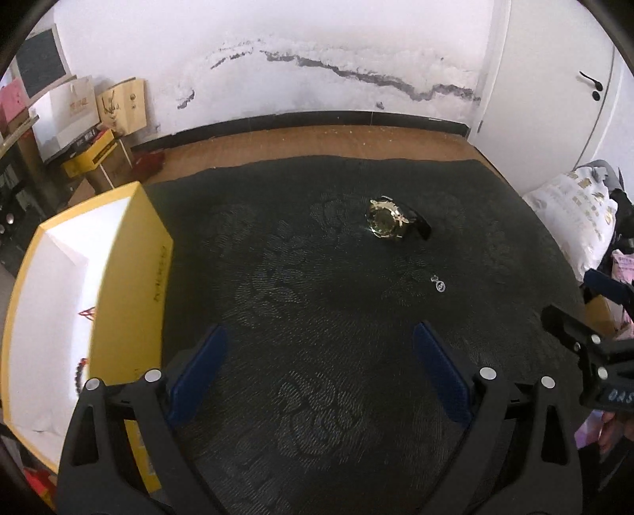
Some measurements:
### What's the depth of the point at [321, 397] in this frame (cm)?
approximately 19.6 centimeters

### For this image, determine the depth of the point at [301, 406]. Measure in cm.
approximately 19.1 centimeters

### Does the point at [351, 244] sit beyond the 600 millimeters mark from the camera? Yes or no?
no

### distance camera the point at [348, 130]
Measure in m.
approximately 1.393 meters

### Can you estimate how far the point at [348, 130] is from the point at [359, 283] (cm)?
approximately 140.9 centimeters

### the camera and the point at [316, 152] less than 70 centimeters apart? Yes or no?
no

